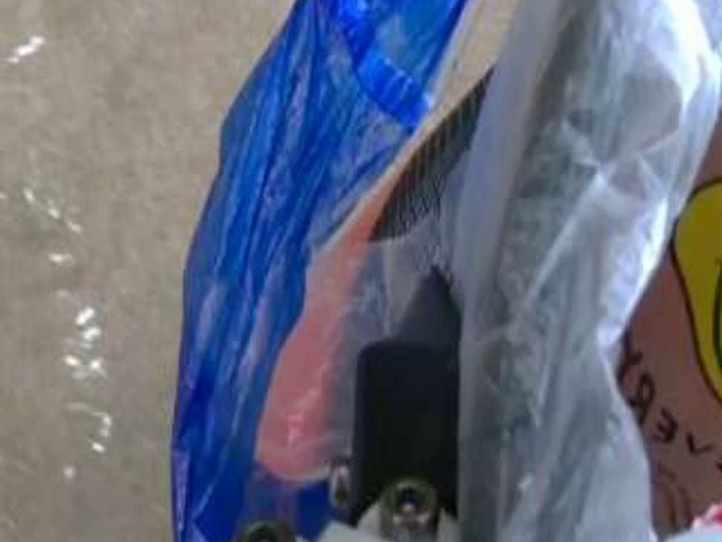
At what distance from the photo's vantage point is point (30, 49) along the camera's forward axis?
1.503ft

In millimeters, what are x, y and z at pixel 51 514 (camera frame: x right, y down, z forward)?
(-164, 97, 386)

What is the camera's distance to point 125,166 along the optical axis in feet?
1.506

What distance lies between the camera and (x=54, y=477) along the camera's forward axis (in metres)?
0.392

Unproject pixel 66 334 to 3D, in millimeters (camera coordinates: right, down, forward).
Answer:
(-166, 27, 416)

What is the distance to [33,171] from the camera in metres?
0.436

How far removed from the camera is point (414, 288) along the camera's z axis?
15.7 cm

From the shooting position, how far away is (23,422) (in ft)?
1.293

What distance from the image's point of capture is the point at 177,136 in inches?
18.87

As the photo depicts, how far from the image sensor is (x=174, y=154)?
1.554 feet

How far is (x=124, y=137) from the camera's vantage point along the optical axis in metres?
0.464

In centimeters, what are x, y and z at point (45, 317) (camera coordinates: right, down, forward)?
(-17.7, 2.0, 41.5)

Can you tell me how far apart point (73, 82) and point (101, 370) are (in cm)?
14.0
